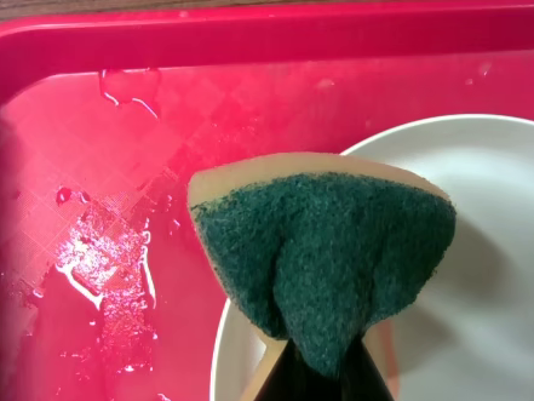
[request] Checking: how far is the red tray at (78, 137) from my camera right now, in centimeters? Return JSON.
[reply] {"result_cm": 14.6}
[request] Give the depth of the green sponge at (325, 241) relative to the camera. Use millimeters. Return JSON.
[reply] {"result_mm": 79}
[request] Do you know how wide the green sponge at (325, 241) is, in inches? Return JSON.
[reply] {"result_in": 1.6}
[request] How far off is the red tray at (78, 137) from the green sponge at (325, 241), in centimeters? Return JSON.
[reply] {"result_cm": 12.0}
